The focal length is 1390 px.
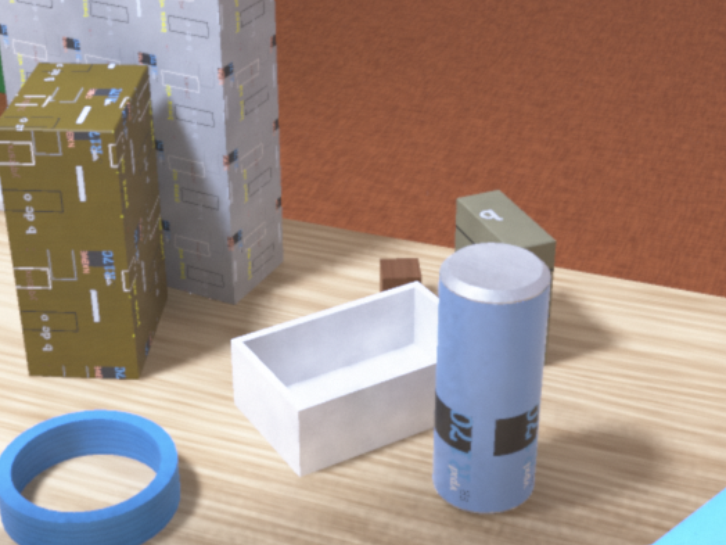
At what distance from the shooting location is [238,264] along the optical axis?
876mm

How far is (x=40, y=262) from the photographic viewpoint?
0.78 metres

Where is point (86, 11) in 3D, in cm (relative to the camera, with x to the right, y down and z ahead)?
(-16.5, -15.5, 82.9)

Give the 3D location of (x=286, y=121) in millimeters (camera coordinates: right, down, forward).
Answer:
(-161, -315, 2900)

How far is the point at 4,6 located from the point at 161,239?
17.2cm

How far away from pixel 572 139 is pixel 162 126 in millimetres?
2063

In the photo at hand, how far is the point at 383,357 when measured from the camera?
82.8 centimetres

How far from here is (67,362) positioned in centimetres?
80.9

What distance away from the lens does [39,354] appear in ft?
2.65

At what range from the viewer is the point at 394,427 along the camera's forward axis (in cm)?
75.7

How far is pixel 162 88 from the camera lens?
82.9 cm

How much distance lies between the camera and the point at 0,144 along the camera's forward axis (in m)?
0.74

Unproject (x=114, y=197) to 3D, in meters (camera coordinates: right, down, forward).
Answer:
(-0.135, -0.040, 0.751)

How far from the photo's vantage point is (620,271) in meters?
2.37
